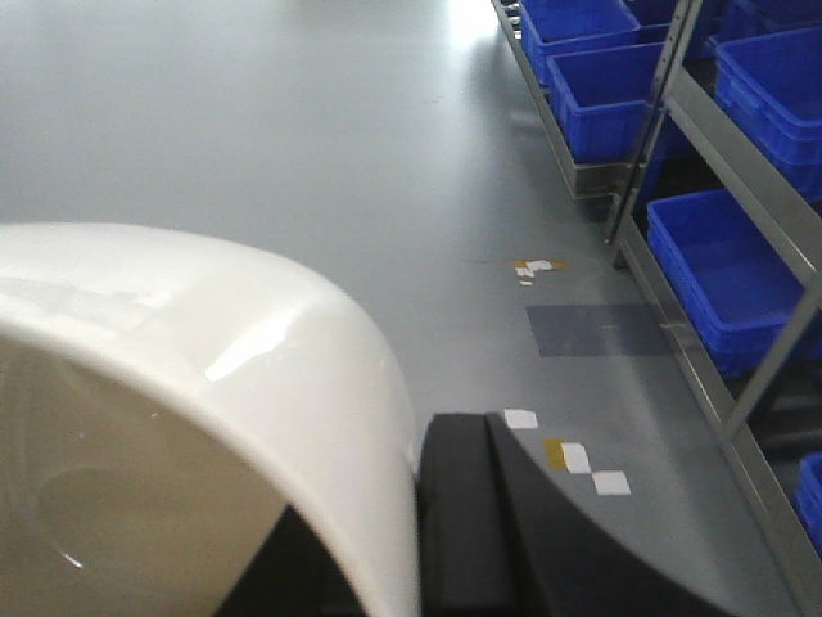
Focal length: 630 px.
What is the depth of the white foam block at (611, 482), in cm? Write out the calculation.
Real size: about 6.2 cm
Endpoints: (595, 482), (627, 482)
Apparent size = 627 - 595 = 32 px
Distance = focal length * real size / apparent size = 630 * 6.2 / 32 = 122.1 cm
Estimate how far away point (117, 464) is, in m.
0.152
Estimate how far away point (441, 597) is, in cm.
7.9
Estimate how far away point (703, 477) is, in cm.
123.1
